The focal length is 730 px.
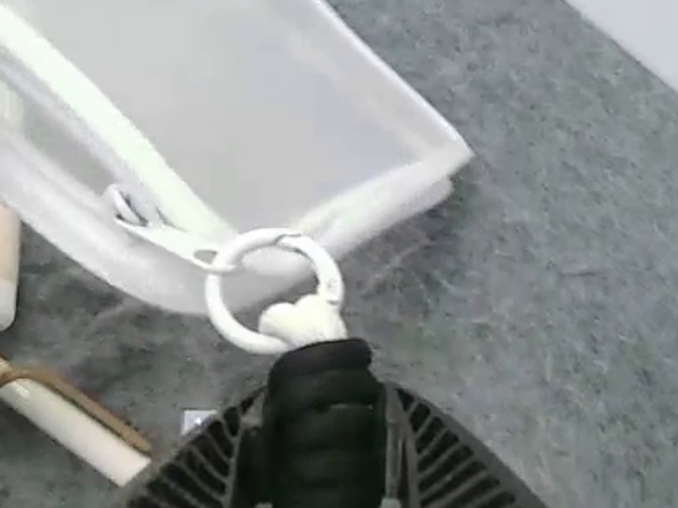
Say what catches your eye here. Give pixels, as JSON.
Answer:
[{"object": "metal ring", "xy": [272, 288]}, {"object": "pouch", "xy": [173, 114]}]

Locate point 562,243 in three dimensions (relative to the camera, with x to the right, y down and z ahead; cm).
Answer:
(11.1, -0.5, 35.7)

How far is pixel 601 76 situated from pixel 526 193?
117 mm

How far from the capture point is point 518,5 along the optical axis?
0.447 m

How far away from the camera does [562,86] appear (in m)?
0.420

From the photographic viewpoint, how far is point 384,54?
1.280 feet

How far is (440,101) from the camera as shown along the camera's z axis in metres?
0.385

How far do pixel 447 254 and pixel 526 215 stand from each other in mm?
56

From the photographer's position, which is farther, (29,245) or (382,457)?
(29,245)

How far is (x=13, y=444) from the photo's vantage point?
9.39 inches

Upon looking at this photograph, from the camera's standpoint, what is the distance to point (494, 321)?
317mm

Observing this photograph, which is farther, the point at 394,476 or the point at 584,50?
the point at 584,50

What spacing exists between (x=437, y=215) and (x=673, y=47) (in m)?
0.211

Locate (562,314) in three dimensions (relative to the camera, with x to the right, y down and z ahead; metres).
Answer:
(0.103, 0.028, 0.332)

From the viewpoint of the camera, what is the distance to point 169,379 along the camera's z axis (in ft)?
0.860

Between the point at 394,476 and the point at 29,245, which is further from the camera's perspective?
the point at 29,245

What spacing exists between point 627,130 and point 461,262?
15.8 centimetres

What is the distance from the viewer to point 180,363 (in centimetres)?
26.6
